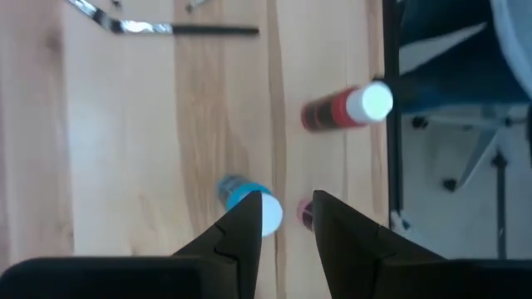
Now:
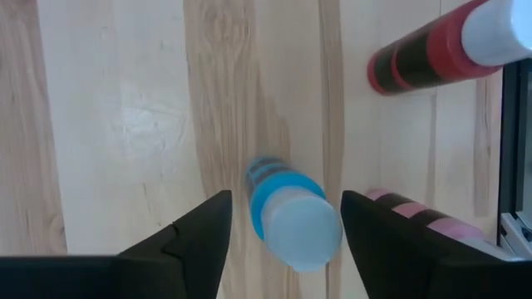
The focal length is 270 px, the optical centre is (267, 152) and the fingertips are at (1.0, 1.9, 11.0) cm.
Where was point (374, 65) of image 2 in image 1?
[305, 112]
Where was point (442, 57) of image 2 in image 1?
[338, 116]
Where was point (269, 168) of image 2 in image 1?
[237, 181]
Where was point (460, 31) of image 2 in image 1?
[345, 103]
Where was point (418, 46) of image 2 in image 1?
[327, 107]
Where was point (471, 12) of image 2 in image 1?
[349, 95]
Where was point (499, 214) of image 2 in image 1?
[390, 212]
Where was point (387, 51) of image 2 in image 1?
[312, 105]
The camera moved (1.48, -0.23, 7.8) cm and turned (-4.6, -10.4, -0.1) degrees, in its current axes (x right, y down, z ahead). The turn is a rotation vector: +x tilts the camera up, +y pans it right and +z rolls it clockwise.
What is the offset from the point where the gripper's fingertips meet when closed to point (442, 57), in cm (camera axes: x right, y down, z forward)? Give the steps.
Same point in image 1: (338, 116)
Lens distortion: small
Without the rotation = (338, 116) rotated by (4.6, 10.4, 0.1) degrees = (395, 90)
Disparity in x = 395 - 442 = -47 px
Pixels from centre = 395 - 267 = 128 px
Depth = (focal length * move right - pixels from centre * move ahead) / disparity = (270 * 1.48 - 128 * 7.8) / (-47) = (399.6 - 998.4) / (-47) = -598.8 / (-47) = 12.7 cm
Right of the camera = (x - centre x) * depth / focal length = (442 - 267) * 12.7 / 270 = 8.2 cm
Down from the camera = (y - centre y) * depth / focal length = (57 - 152) * 12.7 / 270 = -4.5 cm
From the fingertips = (right, down, depth) - fingertips = (8.2, -4.5, 12.7) - (1.0, 1.9, 11.0) = (7.2, -6.4, 1.7) cm
Is that point where the fingertips would close? no
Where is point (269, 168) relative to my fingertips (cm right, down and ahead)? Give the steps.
Same point in image 1: (237, 181)
Lens distortion: small
Without the rotation = (237, 181) rotated by (4.6, 10.4, 0.1) degrees = (286, 159)
Disparity in x = 286 - 269 = 17 px
Pixels from centre = 286 - 267 = 19 px
Depth = (focal length * move right - pixels from centre * move ahead) / disparity = (270 * 1.48 - 19 * 7.8) / 17 = (399.6 - 148.2) / 17 = 251.4 / 17 = 14.8 cm
Right of the camera = (x - centre x) * depth / focal length = (269 - 267) * 14.8 / 270 = 0.1 cm
Down from the camera = (y - centre y) * depth / focal length = (168 - 152) * 14.8 / 270 = 0.9 cm
From the fingertips = (right, down, depth) - fingertips = (0.1, 0.9, 14.8) - (1.0, 1.9, 11.0) = (-0.9, -1.0, 3.8) cm
Is that point where the fingertips would close? no
